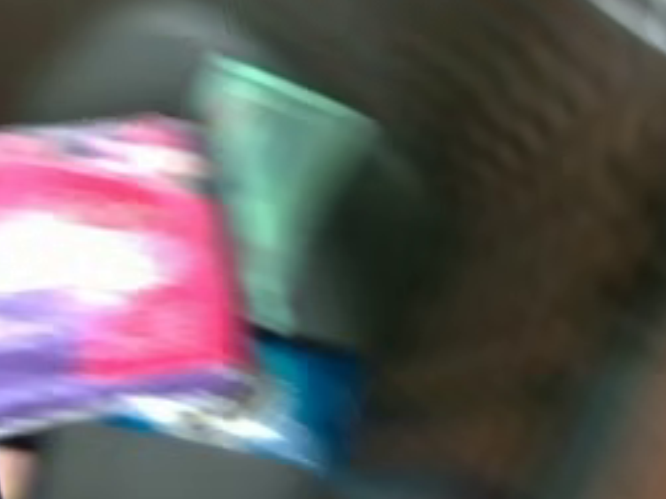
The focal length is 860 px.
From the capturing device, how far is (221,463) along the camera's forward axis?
0.423 metres

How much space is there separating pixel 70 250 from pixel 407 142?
193mm

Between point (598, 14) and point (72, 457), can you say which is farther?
point (72, 457)

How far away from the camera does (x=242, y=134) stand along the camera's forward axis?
1.475 feet

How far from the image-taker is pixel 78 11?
43.5 cm

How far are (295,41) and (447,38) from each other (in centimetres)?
10.1

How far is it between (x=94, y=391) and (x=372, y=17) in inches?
8.31

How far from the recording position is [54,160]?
1.216 ft

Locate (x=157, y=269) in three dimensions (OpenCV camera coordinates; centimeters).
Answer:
(-7.1, 0.7, 36.1)

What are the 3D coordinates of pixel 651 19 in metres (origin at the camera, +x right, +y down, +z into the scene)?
(0.119, -0.086, 0.308)

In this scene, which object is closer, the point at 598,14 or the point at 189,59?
the point at 598,14

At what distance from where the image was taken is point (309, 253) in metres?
0.450

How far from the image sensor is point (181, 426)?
16.43 inches

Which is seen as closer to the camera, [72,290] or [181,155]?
[72,290]

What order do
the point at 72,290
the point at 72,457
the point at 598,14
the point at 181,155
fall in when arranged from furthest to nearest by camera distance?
the point at 72,457 → the point at 181,155 → the point at 72,290 → the point at 598,14

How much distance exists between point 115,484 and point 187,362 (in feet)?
0.316

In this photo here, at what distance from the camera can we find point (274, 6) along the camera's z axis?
1.466ft

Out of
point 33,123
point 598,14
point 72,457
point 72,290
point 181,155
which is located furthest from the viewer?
point 33,123

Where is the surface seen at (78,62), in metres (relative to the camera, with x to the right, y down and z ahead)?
(-0.133, -0.099, 0.458)

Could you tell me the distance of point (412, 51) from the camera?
0.414 meters

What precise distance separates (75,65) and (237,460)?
21.9cm

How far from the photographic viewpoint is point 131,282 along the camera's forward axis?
1.172 ft

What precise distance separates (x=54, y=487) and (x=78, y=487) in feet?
0.034
